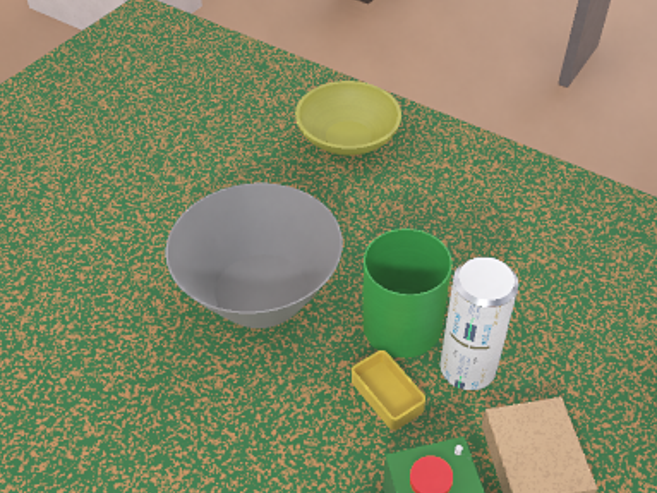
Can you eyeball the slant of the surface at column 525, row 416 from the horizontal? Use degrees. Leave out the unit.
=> 0
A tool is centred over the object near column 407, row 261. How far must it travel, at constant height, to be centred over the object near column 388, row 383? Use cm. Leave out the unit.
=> 8.1
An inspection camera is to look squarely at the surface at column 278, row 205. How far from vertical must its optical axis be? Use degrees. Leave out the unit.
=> 64
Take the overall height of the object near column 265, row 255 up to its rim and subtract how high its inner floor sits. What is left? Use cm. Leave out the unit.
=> 6.7
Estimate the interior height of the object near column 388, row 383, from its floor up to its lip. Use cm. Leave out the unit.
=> 1.6
